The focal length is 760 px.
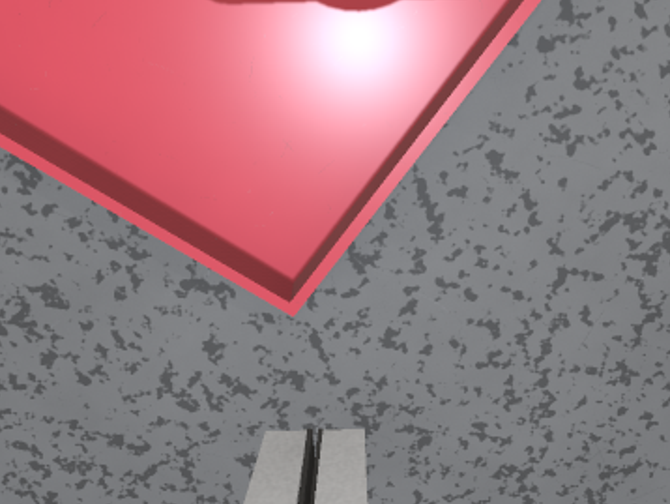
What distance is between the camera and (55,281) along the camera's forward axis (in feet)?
1.114

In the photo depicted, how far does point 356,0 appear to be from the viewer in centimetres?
27.5

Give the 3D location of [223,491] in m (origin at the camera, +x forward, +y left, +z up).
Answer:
(0.393, 0.055, -0.120)

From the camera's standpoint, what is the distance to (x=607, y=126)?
29.5cm

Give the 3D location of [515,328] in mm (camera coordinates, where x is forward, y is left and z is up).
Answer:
(341, -82, -35)

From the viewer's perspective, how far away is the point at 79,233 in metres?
0.328

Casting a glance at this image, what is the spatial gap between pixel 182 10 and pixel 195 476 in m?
0.228

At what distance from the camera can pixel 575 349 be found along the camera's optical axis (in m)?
0.345

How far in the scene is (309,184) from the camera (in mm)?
310

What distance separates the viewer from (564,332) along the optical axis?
341mm

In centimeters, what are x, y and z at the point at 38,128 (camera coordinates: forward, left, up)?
(30.4, 11.5, 4.8)

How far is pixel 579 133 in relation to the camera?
0.976 ft

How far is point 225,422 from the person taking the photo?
1.221ft
